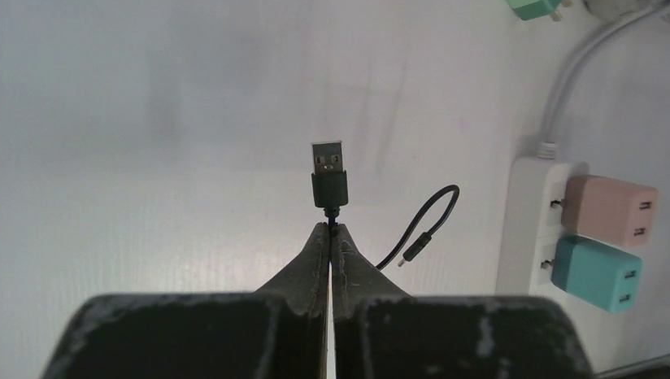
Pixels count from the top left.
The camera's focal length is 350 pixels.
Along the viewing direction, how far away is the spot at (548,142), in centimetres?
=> 26.9 centimetres.
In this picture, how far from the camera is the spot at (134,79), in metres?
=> 0.167 metres.
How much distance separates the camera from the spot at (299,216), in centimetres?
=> 21.6 centimetres.
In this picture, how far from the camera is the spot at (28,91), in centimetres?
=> 15.3 centimetres.
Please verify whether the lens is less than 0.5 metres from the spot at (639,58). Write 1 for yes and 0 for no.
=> 1
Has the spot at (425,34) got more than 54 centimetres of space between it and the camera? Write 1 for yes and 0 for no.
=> 0
